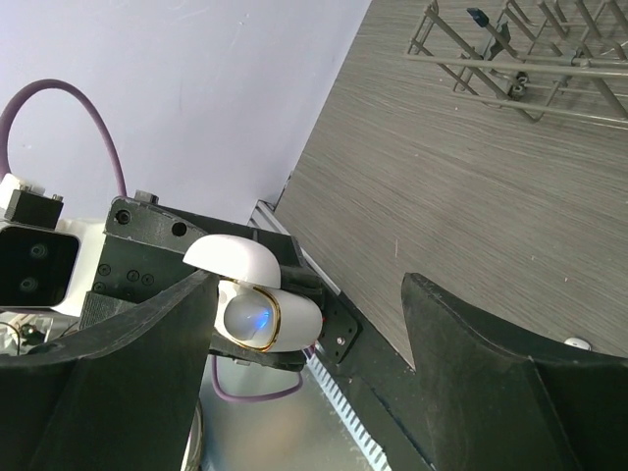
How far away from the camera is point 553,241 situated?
0.345 m

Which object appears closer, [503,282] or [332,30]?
[503,282]

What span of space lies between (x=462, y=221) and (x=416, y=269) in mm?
79

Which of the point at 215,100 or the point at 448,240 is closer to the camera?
the point at 448,240

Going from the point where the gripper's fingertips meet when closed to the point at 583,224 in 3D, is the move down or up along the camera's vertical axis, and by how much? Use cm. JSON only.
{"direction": "up", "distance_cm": 2.7}

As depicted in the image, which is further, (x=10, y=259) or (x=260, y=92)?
(x=260, y=92)

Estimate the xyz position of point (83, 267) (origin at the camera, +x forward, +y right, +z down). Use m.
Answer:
(0.213, -0.130, 0.018)

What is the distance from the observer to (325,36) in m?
0.710

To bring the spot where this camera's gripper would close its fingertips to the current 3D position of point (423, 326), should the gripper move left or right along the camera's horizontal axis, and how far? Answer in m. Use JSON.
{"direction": "right", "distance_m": 0.036}

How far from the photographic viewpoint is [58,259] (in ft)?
0.674

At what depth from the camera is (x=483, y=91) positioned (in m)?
0.436

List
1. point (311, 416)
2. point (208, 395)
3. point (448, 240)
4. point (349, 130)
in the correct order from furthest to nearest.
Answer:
point (208, 395), point (349, 130), point (311, 416), point (448, 240)

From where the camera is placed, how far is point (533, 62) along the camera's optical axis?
0.392m

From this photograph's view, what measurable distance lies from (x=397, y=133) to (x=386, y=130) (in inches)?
0.99

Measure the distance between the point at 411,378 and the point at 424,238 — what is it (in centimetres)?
16.1

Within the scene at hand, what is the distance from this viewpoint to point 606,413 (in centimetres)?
4.9

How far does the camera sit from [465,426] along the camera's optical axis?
0.086 meters

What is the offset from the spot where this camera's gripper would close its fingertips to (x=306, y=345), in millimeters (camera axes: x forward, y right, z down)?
(0, -1, 25)

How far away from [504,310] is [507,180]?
0.132 metres

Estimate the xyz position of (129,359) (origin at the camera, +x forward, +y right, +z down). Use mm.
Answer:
(79, -39, 26)

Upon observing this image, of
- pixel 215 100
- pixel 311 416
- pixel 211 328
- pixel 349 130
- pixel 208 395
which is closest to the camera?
pixel 211 328

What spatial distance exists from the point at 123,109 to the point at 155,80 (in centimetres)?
7.0

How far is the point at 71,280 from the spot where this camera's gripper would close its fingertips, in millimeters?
148

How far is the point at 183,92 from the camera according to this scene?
64.5cm

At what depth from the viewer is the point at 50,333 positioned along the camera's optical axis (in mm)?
678

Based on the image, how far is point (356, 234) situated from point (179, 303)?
18.00 inches

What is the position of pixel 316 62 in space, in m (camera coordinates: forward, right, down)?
(0.725, 0.002, -0.327)
